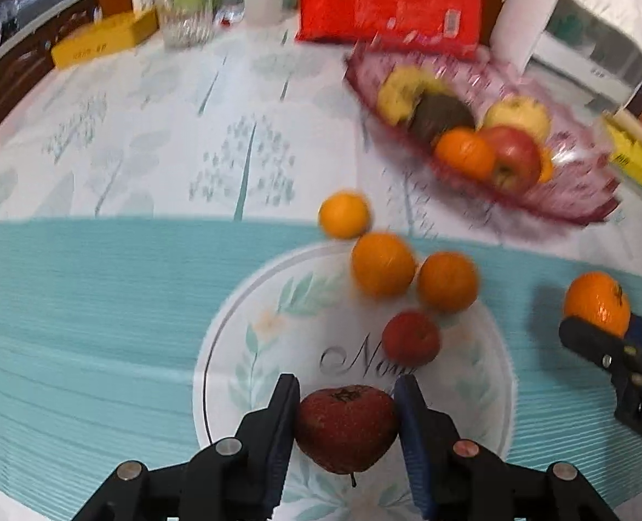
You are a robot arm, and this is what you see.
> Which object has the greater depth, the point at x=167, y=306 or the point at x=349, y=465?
The more distant is the point at x=167, y=306.
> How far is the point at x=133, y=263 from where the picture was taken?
It's 214mm away.
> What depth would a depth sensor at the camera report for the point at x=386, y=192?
Estimated at 264mm.
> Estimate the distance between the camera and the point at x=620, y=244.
It's 277mm away.
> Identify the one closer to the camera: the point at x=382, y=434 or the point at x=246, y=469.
the point at x=246, y=469
